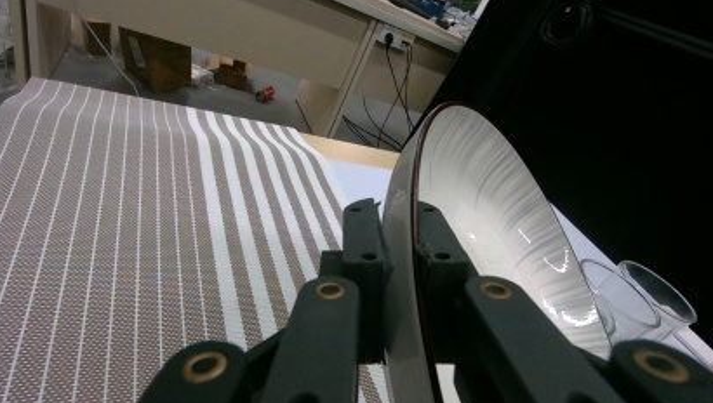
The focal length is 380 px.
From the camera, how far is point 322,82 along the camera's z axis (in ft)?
5.80

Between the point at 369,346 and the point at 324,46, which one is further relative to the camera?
the point at 324,46

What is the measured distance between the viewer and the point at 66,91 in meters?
0.40

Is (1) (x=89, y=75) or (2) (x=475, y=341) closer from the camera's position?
(2) (x=475, y=341)

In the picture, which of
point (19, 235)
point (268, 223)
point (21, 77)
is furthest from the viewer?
point (21, 77)

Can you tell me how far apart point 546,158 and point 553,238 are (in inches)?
53.66

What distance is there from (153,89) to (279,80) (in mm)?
896

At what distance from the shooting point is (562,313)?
0.645 feet

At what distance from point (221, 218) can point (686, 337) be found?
58.4 centimetres

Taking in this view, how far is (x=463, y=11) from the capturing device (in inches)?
81.85

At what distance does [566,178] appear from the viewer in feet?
4.41

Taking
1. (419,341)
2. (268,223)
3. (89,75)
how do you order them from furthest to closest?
1. (89,75)
2. (268,223)
3. (419,341)

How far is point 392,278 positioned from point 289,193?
310 millimetres

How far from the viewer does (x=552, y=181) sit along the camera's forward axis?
138.4cm

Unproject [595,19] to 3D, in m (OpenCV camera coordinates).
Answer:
(0.828, -0.629, 1.295)

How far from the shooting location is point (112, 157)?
32.0 cm

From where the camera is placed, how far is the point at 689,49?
42.33 inches

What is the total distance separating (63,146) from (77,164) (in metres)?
0.02

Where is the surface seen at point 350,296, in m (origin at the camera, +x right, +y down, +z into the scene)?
(-0.001, 0.018, 0.070)

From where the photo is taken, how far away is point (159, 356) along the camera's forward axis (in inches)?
8.31

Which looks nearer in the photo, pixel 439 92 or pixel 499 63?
pixel 499 63

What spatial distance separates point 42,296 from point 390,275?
0.749ft

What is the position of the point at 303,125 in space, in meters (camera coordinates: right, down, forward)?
(-0.294, -0.419, 2.096)
